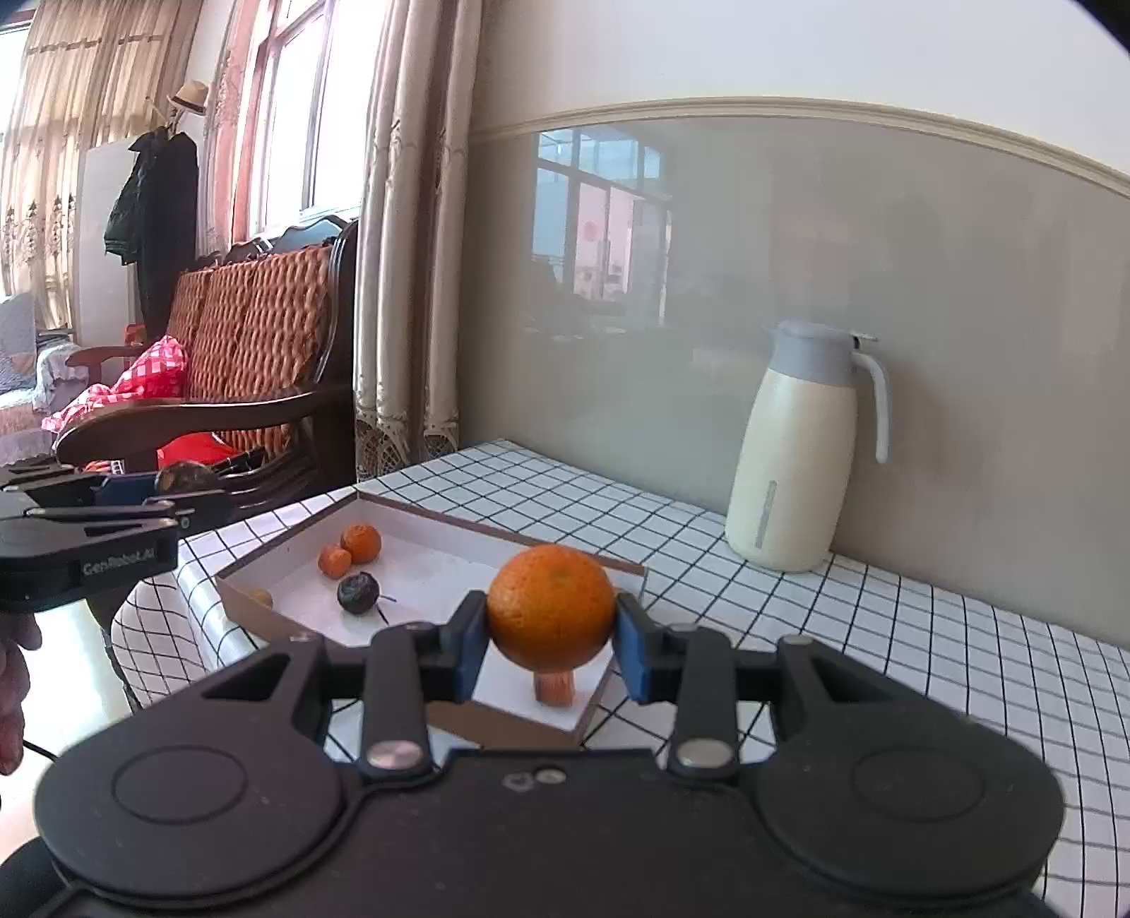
To get the brown fruit at 359,540 out of the picture by the shortest sideways route, do I slide it right or left? Answer: Left.
To bring the brown fruit at 359,540 toward the orange at 551,600, should the gripper drag it rightward in the image? Answer: Yes.
If the camera moved only as far as the brown fruit at 359,540 is away, would it still fall short of the orange at 551,600? Answer: No.
